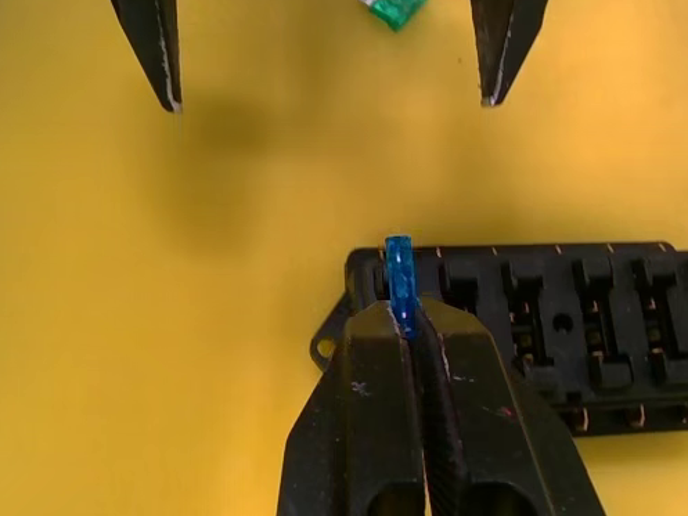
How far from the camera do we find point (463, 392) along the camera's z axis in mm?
65

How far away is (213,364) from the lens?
0.138 metres

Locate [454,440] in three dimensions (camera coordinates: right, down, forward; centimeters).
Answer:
(1.3, 2.1, 6.0)

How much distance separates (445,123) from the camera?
0.163 m

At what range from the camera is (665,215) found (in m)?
0.158

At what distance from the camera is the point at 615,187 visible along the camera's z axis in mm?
160

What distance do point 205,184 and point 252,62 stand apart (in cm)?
4.3

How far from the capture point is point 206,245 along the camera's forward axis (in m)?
0.147

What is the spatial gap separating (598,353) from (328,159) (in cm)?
8.8

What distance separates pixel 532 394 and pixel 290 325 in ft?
0.269

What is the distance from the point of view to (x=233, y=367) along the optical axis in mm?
138

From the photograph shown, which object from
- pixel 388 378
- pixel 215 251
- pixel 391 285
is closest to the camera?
pixel 388 378

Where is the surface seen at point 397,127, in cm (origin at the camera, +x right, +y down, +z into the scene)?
(1.6, -3.8, 16.2)

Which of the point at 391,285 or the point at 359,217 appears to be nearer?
the point at 391,285

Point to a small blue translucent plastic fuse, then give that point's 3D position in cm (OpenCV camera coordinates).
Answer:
(397, 274), at (1.1, 0.3, 10.8)

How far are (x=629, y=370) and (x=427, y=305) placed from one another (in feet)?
0.193

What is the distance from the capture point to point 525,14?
109 mm

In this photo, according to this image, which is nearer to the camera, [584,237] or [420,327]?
[420,327]
